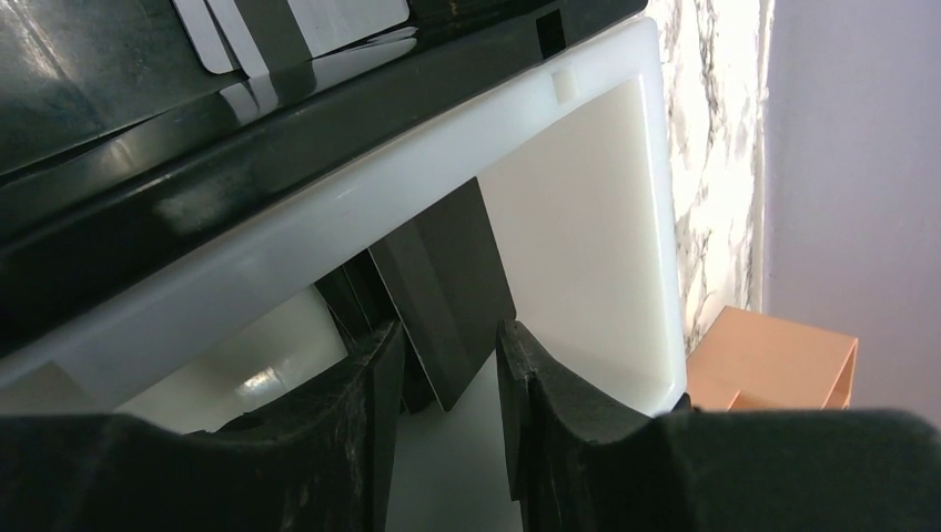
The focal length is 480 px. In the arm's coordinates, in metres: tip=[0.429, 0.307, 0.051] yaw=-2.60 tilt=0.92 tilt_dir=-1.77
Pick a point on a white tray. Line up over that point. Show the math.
White tray: pixel (600, 188)
Where the gripper would land: (421, 315)
Gap right in the image ≈ 0.024 m
Gap up in the image ≈ 0.044 m
Image right, in the arm's axes = (cos(yaw), sin(yaw)) = (cos(-2.60), sin(-2.60)) = (-0.857, -0.516)
Image up, in the arm's axes = (-sin(yaw), cos(yaw)) = (0.516, -0.857)
Move = gap right × image right + gap up × image up = 0.024 × (-0.857, -0.516) + 0.044 × (0.516, -0.857) = (0.002, -0.050) m
Goal = tip + move = (0.429, 0.307) + (0.002, -0.050) = (0.431, 0.257) m
Distance to move = √(0.002² + (-0.050)²) = 0.050 m
Lined up before moving (within 0.02 m)? 0.050 ≥ 0.02, so no
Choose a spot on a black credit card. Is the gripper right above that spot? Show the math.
Black credit card: pixel (449, 288)
Where the gripper would land: (421, 315)
Gap right in the image ≈ 0.013 m
Gap up in the image ≈ 0.008 m
Image right, in the arm's axes = (cos(yaw), sin(yaw)) = (cos(-2.60), sin(-2.60)) = (-0.857, -0.516)
Image up, in the arm's axes = (-sin(yaw), cos(yaw)) = (0.516, -0.857)
Move = gap right × image right + gap up × image up = 0.013 × (-0.857, -0.516) + 0.008 × (0.516, -0.857) = (-0.007, -0.014) m
Goal = tip + move = (0.429, 0.307) + (-0.007, -0.014) = (0.422, 0.293) m
Distance to move = √((-0.007)² + (-0.014)²) = 0.016 m
Lined up (within 0.02 m)? 0.016 < 0.02, so yes
